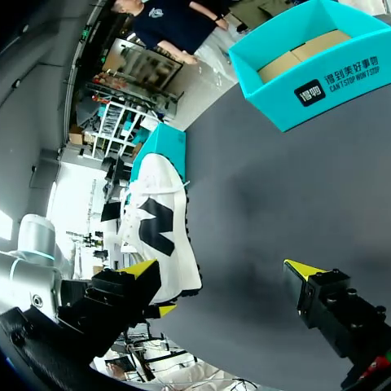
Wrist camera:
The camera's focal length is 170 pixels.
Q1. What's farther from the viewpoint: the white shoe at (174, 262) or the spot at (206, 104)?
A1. The spot at (206, 104).

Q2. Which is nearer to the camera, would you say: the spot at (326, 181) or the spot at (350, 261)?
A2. The spot at (350, 261).

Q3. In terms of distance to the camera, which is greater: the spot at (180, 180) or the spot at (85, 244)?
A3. The spot at (85, 244).

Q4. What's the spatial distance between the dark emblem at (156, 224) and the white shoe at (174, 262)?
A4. About 2.7 inches.

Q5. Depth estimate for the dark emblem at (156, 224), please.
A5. About 10.7 inches.

